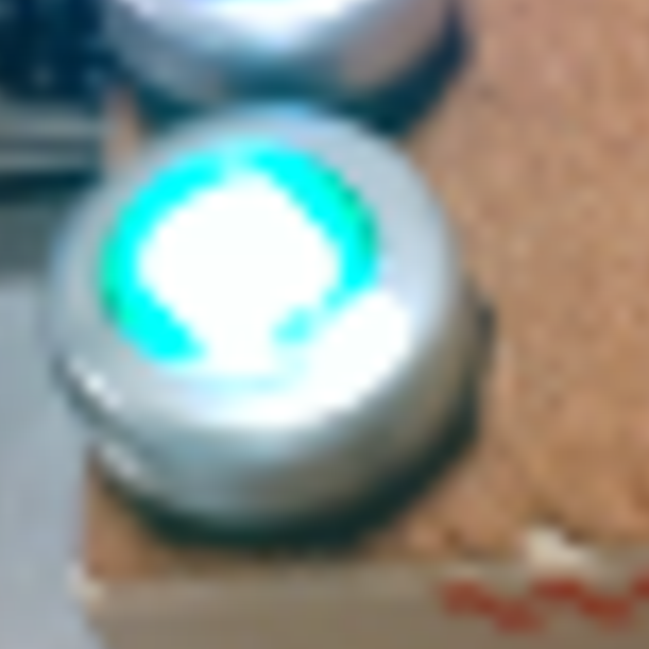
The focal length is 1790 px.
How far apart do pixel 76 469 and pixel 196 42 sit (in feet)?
1.727

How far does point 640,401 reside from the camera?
0.297 m

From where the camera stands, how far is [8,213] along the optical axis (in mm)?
2026

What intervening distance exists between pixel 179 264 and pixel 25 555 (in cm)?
54.4

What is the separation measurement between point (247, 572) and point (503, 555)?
0.041 m

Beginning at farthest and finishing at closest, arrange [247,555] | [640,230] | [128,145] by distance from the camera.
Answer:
[128,145], [640,230], [247,555]

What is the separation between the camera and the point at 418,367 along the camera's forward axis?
27.3 centimetres

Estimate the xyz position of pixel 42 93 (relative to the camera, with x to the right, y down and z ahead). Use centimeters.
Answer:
(-31.1, -25.5, 198.3)

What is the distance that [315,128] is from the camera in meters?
0.296

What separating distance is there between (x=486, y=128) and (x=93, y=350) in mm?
97

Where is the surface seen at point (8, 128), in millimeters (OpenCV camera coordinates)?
(-349, -218, 1987)

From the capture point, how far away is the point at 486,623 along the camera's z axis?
303mm

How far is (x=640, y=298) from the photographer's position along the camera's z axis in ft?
1.013

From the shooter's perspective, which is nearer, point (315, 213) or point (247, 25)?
point (315, 213)

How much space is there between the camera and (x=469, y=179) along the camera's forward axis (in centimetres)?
32.9

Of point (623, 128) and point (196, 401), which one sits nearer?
point (196, 401)

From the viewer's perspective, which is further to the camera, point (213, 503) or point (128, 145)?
point (128, 145)

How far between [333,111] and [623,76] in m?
0.057

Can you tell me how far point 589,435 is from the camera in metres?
0.294

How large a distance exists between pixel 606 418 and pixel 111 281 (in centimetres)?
8.4

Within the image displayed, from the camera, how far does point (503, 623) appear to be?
0.303m

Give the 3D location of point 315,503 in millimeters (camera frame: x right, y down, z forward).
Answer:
(-1, 28, 276)

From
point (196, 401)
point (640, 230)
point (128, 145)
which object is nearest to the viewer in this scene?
point (196, 401)
